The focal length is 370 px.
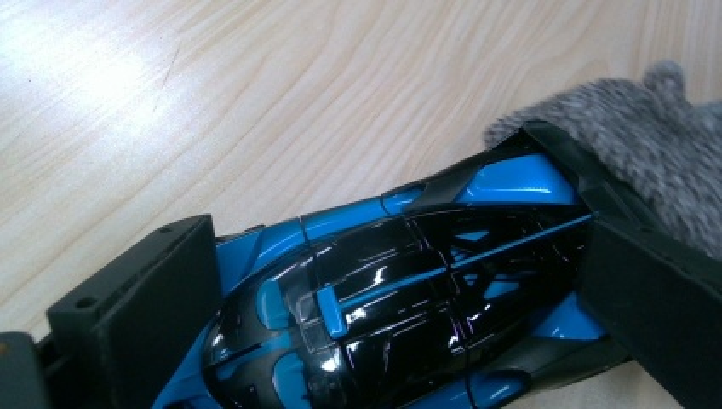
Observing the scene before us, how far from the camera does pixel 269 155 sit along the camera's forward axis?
145mm

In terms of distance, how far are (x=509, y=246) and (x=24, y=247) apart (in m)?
0.15

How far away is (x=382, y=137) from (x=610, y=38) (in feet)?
0.46

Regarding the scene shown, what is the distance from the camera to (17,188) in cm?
13.5

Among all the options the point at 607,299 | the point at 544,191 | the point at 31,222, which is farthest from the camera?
the point at 31,222

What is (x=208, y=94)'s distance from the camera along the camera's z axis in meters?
0.16

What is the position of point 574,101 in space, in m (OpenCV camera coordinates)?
(0.069, -0.033, 0.118)

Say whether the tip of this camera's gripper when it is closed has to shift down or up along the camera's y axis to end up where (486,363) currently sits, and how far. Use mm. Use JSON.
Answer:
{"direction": "down", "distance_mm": 29}

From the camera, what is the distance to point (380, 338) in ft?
0.27

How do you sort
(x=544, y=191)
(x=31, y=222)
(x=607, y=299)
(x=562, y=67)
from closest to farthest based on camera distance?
(x=607, y=299) → (x=544, y=191) → (x=31, y=222) → (x=562, y=67)

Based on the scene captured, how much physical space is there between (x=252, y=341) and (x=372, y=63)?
13.4 centimetres

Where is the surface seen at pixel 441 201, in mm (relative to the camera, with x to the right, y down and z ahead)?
(23, -1, 107)

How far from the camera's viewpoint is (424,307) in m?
0.09

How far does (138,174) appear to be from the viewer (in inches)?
5.48

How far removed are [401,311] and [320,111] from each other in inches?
3.98

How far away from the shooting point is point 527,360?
85 mm

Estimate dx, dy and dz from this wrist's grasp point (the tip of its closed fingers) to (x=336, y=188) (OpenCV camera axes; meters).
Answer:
(-0.019, -0.014, 0.026)

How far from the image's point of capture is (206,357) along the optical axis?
0.08 meters

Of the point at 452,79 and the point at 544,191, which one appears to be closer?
the point at 544,191

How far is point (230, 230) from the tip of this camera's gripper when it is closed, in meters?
0.06

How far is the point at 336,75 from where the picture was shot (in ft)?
0.56

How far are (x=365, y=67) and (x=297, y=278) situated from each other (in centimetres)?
11.6

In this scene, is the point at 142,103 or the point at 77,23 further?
the point at 77,23

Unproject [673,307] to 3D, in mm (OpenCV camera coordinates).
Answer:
(53, 17, 62)

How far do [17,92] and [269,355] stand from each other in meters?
0.17

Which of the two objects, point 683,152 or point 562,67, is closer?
point 683,152

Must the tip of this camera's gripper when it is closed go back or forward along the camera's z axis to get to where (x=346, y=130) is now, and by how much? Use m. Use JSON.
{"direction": "forward", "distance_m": 0.040}
